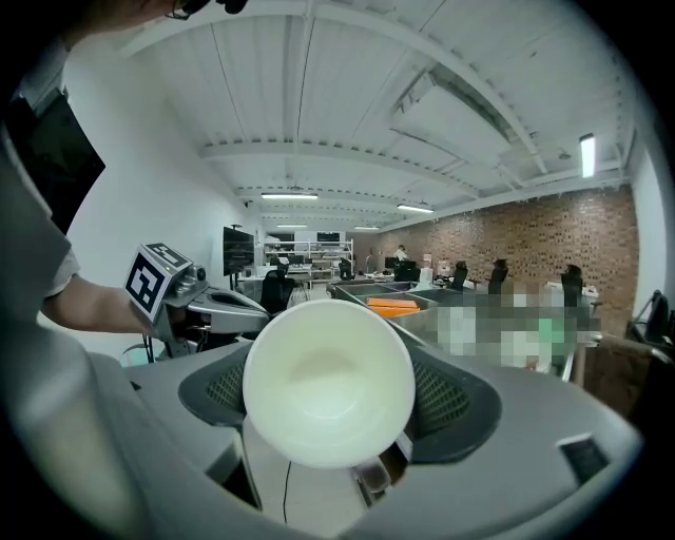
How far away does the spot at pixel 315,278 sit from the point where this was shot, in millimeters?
about 5867 millimeters

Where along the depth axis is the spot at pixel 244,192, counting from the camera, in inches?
about 131.5 inches

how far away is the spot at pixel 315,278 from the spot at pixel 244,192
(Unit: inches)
about 145.8 inches

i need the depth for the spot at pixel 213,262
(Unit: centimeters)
about 236.4 centimeters

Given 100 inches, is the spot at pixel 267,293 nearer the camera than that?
yes

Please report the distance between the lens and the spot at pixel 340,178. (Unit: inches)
about 125.2 inches

